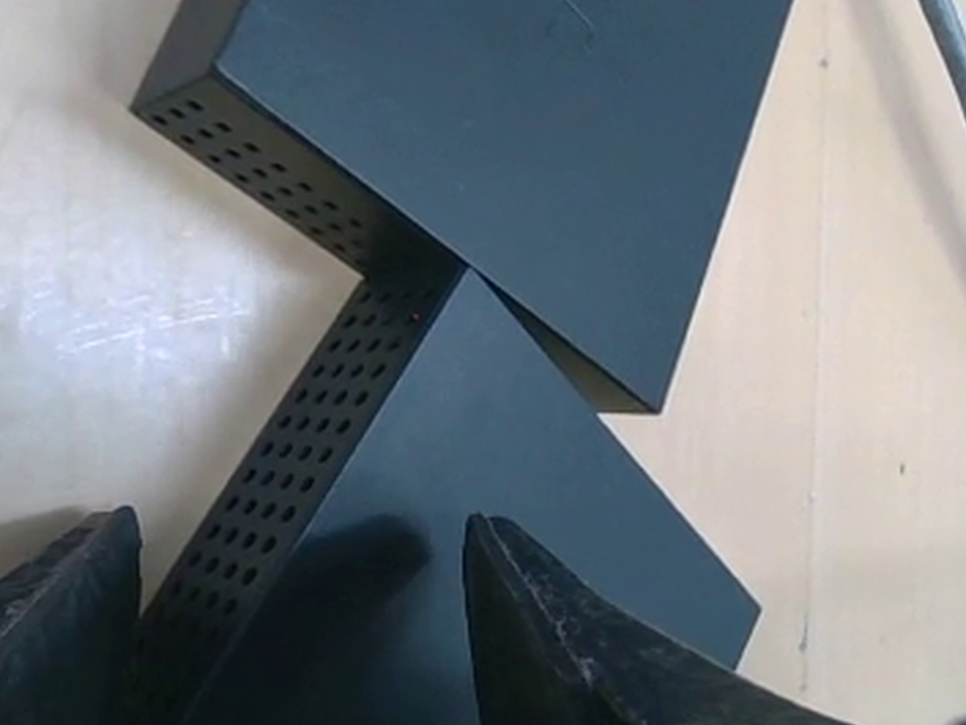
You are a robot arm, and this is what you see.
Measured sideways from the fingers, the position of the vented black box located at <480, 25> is 1.0 inches right.
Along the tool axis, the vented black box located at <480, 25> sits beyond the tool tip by 2.3 inches.
